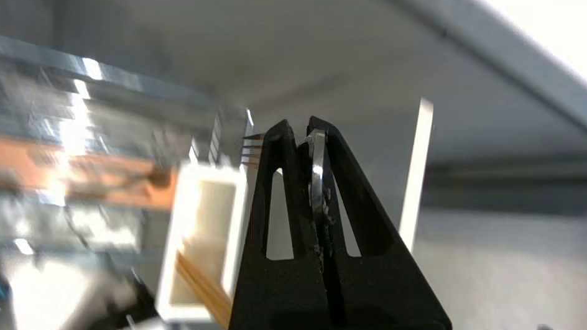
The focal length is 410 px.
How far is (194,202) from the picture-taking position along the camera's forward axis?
15.75 inches

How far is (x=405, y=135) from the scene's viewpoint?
30.6 cm

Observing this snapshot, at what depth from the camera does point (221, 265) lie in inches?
16.06

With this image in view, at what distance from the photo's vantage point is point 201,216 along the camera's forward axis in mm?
403

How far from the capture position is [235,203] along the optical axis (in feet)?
1.356
